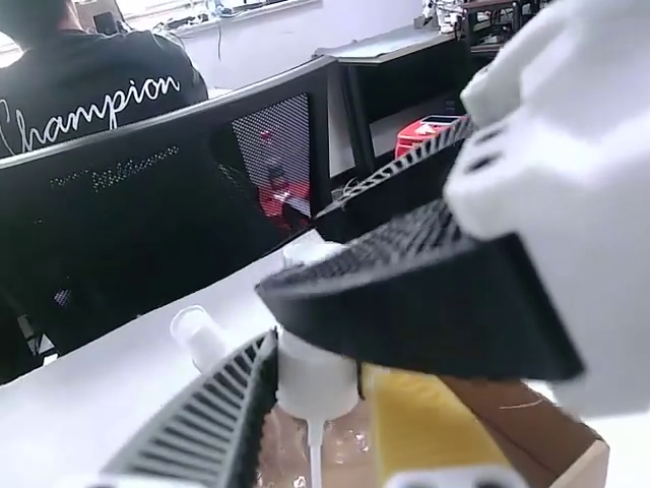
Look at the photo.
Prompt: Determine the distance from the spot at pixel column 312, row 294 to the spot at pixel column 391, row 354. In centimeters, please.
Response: roughly 1.6 cm

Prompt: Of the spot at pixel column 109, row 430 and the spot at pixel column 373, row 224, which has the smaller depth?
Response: I'd say the spot at pixel column 373, row 224.

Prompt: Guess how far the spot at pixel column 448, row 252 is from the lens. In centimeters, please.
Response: About 6.1 cm from the camera.

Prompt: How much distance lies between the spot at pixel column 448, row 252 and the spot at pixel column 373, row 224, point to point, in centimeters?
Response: Looks like 8.3 cm.

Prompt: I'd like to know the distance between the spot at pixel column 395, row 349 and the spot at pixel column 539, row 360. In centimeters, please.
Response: About 2.0 cm.

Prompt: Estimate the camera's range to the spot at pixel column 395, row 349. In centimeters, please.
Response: Approximately 7.2 cm.

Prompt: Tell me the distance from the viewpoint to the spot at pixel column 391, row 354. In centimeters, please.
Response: That's 7.3 cm.

